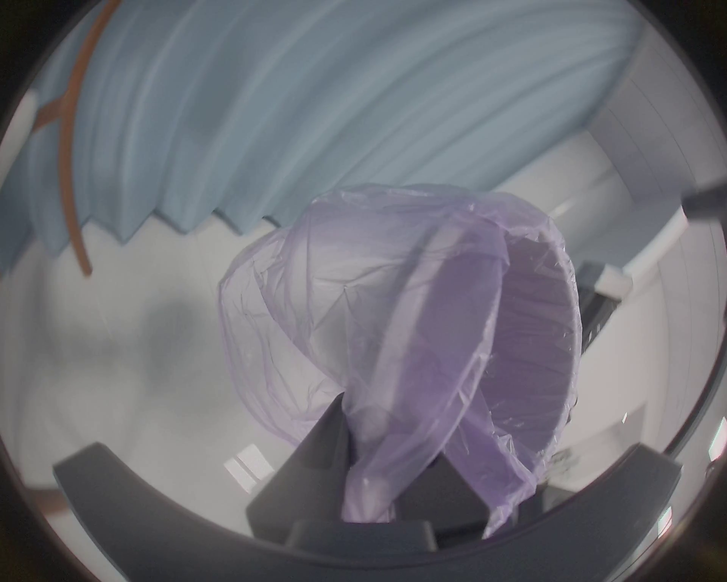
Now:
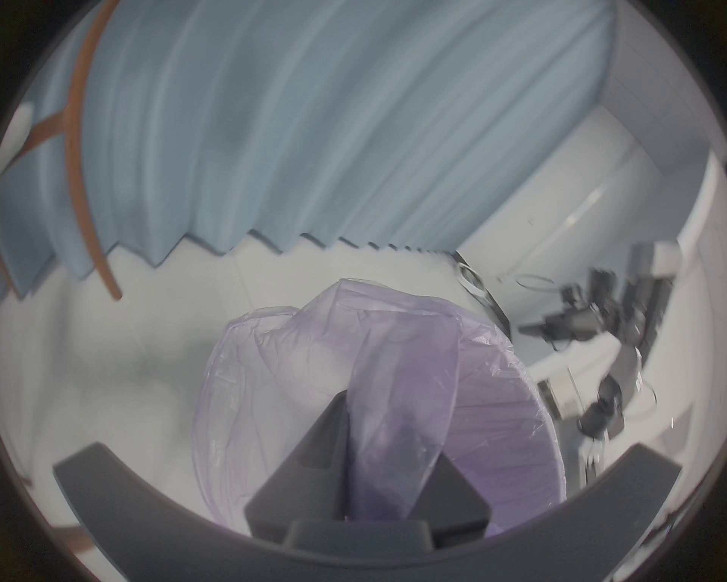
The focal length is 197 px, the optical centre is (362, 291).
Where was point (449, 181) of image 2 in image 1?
[413, 179]
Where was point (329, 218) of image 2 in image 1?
[291, 204]
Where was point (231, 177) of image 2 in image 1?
[200, 162]
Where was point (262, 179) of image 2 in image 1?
[229, 164]
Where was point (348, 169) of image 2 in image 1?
[313, 159]
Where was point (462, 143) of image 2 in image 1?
[429, 145]
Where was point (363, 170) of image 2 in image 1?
[328, 161]
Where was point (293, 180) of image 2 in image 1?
[258, 167]
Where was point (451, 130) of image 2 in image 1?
[419, 132]
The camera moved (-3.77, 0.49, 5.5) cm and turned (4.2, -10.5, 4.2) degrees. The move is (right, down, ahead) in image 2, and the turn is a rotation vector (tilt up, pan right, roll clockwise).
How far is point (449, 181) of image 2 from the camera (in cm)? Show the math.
Same point in image 1: (413, 179)
Lens distortion: too large to triangulate
Estimated depth ≈ 83.9 cm
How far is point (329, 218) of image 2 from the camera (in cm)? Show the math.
Same point in image 1: (291, 204)
Lens distortion: too large to triangulate
Estimated depth ≈ 68.4 cm
